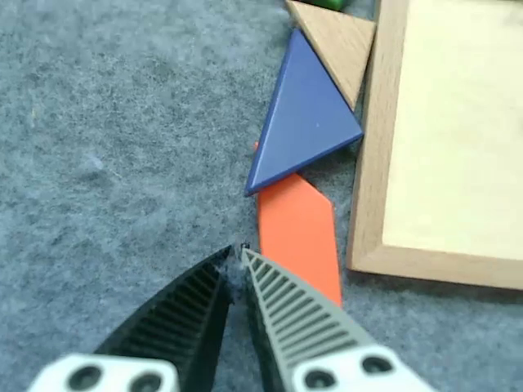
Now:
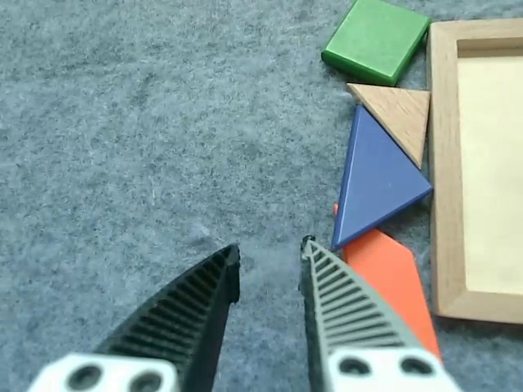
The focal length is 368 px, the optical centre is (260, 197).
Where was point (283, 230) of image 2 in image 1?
[194, 169]
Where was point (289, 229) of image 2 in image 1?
[201, 168]
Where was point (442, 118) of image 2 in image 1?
[382, 55]
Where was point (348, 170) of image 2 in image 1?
[273, 106]
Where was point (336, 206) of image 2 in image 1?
[256, 145]
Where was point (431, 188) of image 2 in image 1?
[362, 133]
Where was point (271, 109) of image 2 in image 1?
[192, 20]
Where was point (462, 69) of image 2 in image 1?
[414, 2]
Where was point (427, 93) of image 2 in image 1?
[373, 25]
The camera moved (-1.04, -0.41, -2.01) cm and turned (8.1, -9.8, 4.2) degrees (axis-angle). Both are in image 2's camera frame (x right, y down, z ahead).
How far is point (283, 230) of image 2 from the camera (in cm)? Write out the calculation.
In image 1: (194, 169)
Lens distortion: small
Corrected for the turn = (194, 169) rotated by (-8.1, 9.8, -4.2) degrees = (258, 224)
Shift in x = 258 − 283 = -25 px
Pixels from centre = 258 − 260 = -2 px
Depth = (focal length × move right − pixels from centre × move ahead) / shift = (368 × (-1.04) − (-2) × (-2.01)) / (-25) = (-382.72 − 4.02) / (-25) = -386.74 / (-25) = 15.5 cm
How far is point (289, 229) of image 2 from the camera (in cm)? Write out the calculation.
In image 1: (201, 168)
Lens distortion: small
Corrected for the turn = (201, 168) rotated by (-8.1, 9.8, -4.2) degrees = (264, 222)
Shift in x = 264 − 289 = -25 px
Pixels from centre = 264 − 260 = 4 px
Depth = (focal length × move right − pixels from centre × move ahead) / shift = (368 × (-1.04) − 4 × (-2.01)) / (-25) = (-382.72 − (-8.04)) / (-25) = -374.68 / (-25) = 15.0 cm
